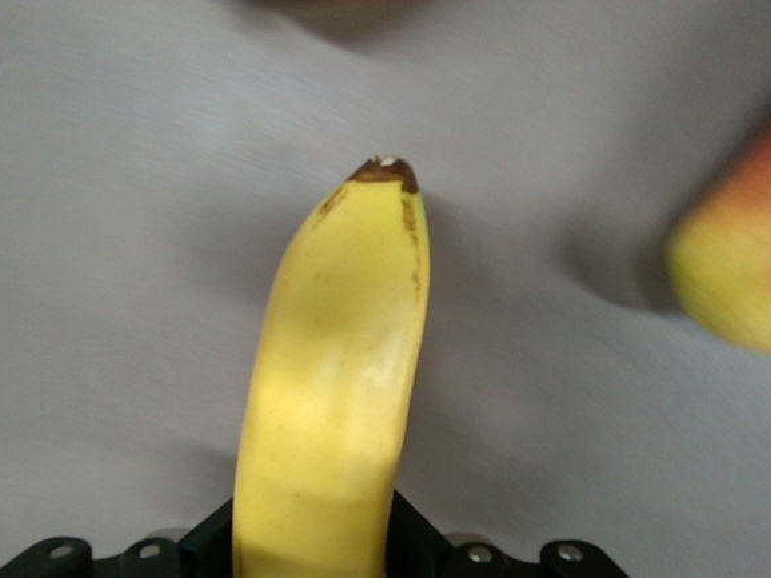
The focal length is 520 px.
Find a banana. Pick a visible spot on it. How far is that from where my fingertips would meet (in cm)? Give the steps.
Where the fingertips would meet: pixel (321, 521), depth ≈ 16.4 cm
Banana: pixel (336, 361), depth ≈ 10.3 cm
Ahead = object depth - fingertip depth = 10.3 - 16.4 = -6.1 cm
Right of the fingertips ≈ 0.7 cm
Down from the fingertips ≈ -5.5 cm
Total distance = √(ahead² + right² + down²) = √((-6.1)² + 0.7² + (-5.5)²) = 8.2 cm
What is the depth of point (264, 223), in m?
0.163
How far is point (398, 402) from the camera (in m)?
0.104
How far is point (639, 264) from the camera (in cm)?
15.8
